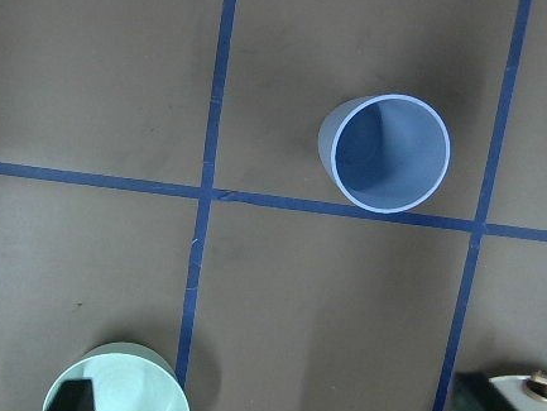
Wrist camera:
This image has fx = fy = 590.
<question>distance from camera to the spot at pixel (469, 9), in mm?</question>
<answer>476 mm</answer>
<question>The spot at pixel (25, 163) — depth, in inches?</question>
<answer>18 in</answer>
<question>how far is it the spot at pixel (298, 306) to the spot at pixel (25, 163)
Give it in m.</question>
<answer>0.26 m</answer>
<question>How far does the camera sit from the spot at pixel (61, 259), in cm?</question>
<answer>48 cm</answer>
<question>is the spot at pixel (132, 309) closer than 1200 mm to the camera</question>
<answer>Yes</answer>
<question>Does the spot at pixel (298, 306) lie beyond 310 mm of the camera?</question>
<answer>Yes</answer>
